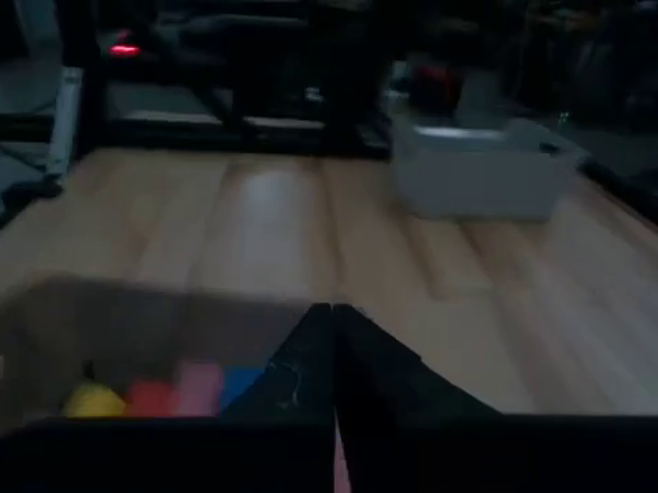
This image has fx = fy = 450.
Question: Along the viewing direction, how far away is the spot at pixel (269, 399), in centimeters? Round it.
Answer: 6

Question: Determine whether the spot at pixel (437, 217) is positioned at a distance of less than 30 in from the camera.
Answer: yes

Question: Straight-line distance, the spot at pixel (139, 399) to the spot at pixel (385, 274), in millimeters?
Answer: 251

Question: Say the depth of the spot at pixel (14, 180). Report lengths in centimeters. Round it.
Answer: 50

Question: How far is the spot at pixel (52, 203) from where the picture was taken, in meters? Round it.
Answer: 0.47

